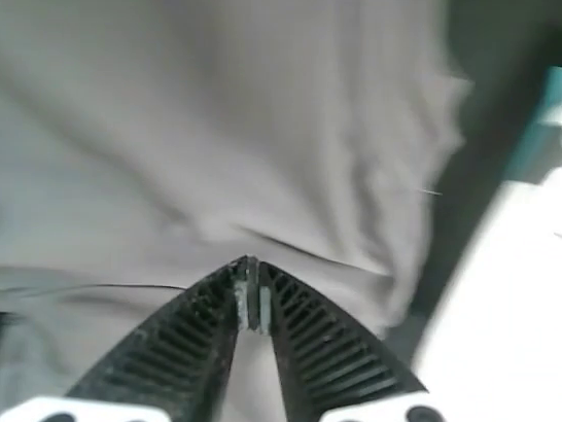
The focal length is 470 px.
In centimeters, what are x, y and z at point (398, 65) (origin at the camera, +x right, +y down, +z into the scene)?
(4.3, -5.3, 17.0)

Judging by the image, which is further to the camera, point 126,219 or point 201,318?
point 126,219

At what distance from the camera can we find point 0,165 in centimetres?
14.7

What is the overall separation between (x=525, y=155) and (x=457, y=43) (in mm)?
50

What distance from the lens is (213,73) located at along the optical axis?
0.169 metres

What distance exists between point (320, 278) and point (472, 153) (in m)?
0.078

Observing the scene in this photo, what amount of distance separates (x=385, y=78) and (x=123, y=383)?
0.454ft

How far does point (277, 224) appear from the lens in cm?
15.4

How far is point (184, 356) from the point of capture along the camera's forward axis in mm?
81

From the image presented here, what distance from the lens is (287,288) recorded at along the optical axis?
0.101m

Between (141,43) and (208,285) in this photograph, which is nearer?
(208,285)

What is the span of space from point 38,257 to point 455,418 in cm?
13.7

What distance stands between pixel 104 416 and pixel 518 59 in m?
0.175

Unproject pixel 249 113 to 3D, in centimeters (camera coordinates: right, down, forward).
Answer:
(-1.2, -3.6, 17.4)

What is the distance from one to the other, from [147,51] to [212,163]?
0.046 metres

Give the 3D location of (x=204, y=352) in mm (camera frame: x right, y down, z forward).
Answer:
(-13, 25, 83)

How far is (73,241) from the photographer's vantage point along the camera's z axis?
154 mm

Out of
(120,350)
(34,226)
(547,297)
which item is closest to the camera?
(120,350)

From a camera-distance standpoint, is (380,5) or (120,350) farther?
(380,5)

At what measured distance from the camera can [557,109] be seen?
0.174 m

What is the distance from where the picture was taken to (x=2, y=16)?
0.523ft

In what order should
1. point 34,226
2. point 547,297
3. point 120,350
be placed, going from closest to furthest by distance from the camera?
point 120,350, point 34,226, point 547,297

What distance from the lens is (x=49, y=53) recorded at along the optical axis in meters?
0.163
